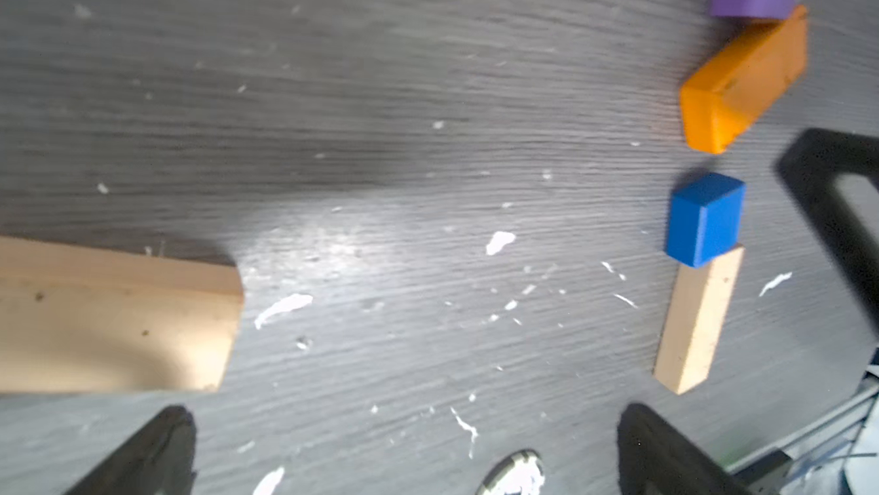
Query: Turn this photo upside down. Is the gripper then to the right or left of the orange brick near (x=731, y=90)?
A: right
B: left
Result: A
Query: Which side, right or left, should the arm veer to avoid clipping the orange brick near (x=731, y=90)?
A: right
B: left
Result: B
